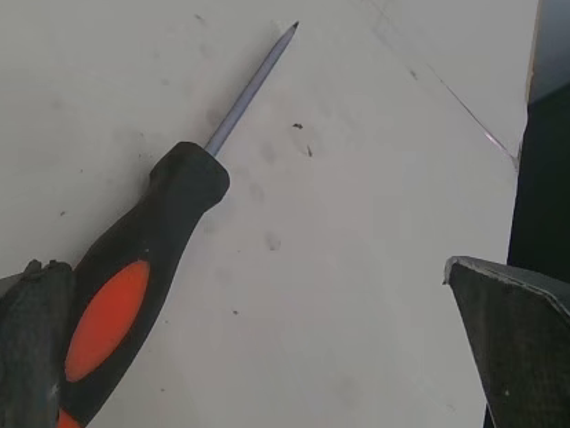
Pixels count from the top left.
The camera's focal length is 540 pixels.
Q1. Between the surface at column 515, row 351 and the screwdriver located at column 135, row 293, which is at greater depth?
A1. the screwdriver located at column 135, row 293

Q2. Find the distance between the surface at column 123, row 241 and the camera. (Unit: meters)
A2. about 0.131 m

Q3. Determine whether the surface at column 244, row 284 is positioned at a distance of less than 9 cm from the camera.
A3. no

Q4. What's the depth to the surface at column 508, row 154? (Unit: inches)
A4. about 13.2 in

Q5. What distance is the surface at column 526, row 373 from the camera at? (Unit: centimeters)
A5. about 8.0 cm

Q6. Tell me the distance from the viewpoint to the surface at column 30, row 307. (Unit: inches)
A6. about 3.0 in

